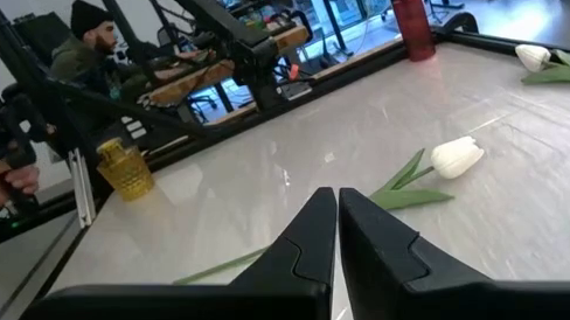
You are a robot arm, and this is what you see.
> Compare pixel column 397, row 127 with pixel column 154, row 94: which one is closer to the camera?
Pixel column 397, row 127
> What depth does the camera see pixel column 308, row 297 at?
Around 3.5 centimeters
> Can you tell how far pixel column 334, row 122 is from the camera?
Around 61.1 centimeters
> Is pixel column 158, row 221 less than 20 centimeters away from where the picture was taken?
No
